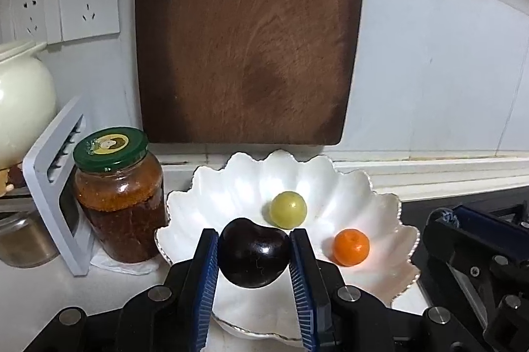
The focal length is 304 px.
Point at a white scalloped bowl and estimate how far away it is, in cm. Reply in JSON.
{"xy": [384, 214], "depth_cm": 35.3}
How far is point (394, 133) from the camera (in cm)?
45.2
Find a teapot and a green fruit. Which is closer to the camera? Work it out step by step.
Teapot: pixel (0, 110), depth ≈ 22.7 cm
Green fruit: pixel (287, 208), depth ≈ 37.2 cm
Depths: 22.7 < 37.2
Closer to the camera: teapot
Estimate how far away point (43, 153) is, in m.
0.233
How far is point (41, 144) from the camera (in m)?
0.236
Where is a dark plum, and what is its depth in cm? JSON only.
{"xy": [254, 257], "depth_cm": 10.9}
